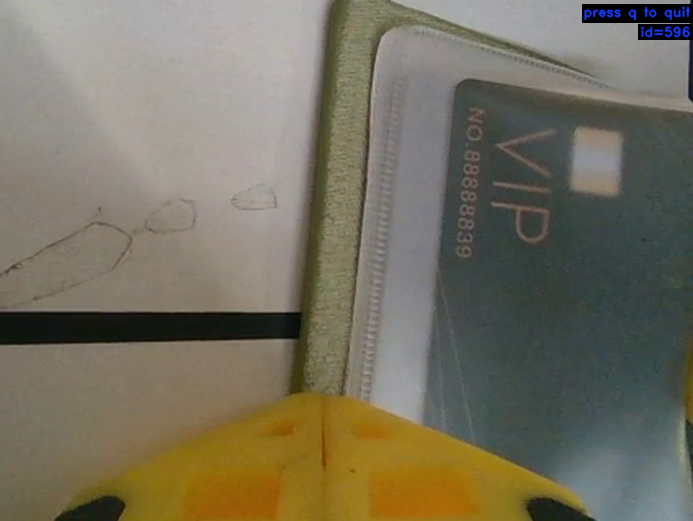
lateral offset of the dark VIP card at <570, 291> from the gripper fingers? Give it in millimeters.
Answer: Right: 44 mm.
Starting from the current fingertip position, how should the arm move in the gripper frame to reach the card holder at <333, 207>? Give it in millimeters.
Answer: Right: 2 mm, up: 27 mm, forward: 18 mm.
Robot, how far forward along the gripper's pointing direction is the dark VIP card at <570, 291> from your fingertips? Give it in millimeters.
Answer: Approximately 24 mm.
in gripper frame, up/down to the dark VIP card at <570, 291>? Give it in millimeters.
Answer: Up: 8 mm.
